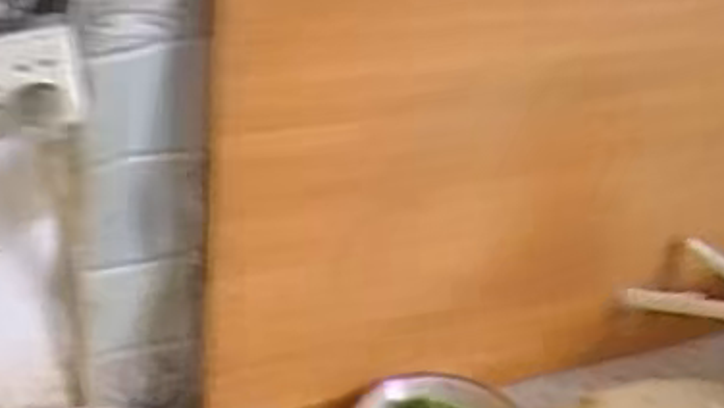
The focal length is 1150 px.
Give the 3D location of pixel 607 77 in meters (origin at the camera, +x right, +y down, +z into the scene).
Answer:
(0.229, -0.118, 1.066)

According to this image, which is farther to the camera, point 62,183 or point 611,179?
point 611,179

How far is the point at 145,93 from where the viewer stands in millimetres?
915

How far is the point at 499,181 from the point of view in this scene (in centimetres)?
107.9

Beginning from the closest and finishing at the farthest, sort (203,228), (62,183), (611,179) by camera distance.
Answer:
(62,183) → (203,228) → (611,179)

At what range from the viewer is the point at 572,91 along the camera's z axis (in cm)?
106.4

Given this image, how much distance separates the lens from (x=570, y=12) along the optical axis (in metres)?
1.022

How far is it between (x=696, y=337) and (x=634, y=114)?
0.279 meters

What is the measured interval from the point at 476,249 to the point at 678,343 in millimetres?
291

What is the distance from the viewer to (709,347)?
3.989 feet

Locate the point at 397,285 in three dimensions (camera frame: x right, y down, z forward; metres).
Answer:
(0.034, 0.077, 1.081)

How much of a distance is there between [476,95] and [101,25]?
0.344 m

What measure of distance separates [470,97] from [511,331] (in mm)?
263

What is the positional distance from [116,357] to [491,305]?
361 millimetres

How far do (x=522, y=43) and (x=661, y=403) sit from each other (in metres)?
0.377

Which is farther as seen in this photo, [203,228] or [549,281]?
[549,281]

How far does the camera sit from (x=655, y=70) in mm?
1092

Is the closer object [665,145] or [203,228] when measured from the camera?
[203,228]

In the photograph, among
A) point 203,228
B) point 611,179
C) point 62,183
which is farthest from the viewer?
point 611,179

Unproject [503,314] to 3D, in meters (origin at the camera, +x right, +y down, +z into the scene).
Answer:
(0.141, 0.110, 1.145)

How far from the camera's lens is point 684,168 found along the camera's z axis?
1.196 metres

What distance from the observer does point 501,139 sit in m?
1.064

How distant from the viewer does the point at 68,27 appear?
0.839m
